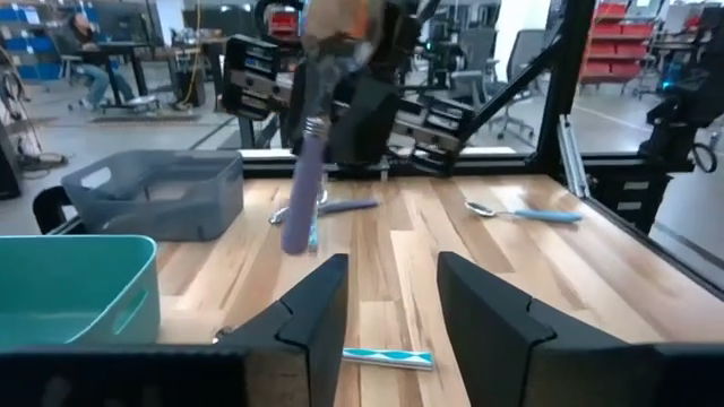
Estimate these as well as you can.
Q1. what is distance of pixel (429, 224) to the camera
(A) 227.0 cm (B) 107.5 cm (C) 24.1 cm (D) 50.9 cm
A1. (D) 50.9 cm

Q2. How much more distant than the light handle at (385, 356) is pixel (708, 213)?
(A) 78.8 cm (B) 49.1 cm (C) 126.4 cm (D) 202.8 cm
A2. (D) 202.8 cm

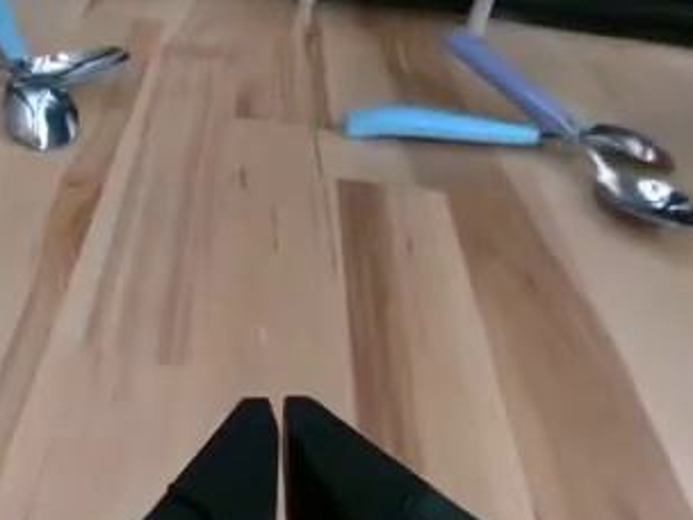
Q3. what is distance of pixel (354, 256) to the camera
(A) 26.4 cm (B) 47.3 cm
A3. (A) 26.4 cm

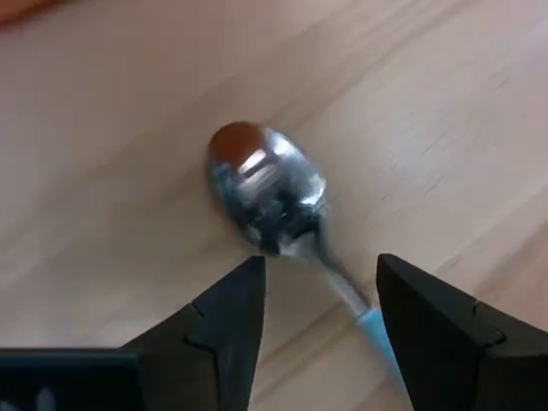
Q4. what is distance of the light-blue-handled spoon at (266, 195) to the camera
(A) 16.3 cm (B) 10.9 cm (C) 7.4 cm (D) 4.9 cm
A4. (B) 10.9 cm

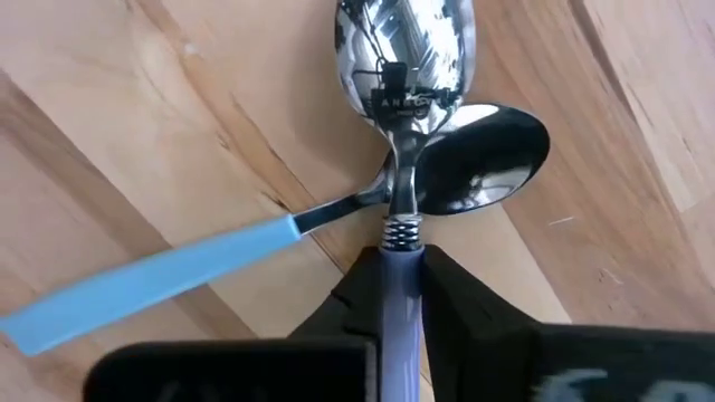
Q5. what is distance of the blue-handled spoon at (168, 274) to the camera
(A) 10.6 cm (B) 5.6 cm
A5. (A) 10.6 cm

